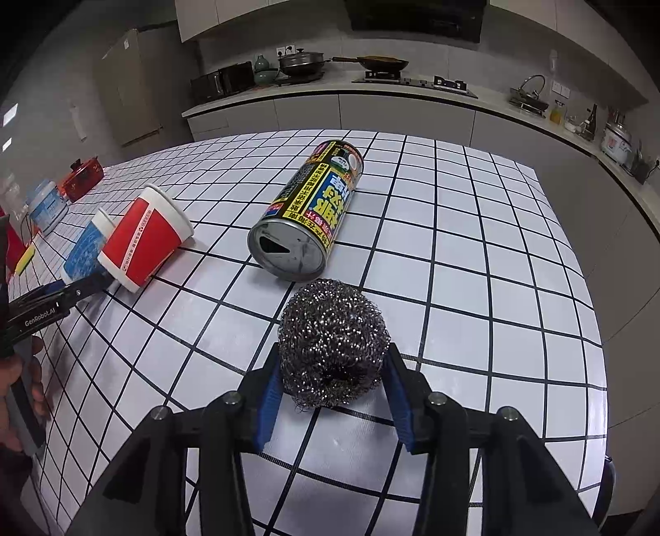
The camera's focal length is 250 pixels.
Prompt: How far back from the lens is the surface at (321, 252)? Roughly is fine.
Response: It's roughly 0.15 m from the lens.

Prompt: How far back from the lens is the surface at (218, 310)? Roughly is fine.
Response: It's roughly 0.16 m from the lens.

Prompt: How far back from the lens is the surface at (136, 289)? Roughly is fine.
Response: It's roughly 0.17 m from the lens.

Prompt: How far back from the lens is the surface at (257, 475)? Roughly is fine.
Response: It's roughly 0.10 m from the lens.

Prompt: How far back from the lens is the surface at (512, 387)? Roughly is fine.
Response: It's roughly 0.11 m from the lens.

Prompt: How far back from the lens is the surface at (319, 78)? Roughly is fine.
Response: It's roughly 1.33 m from the lens.

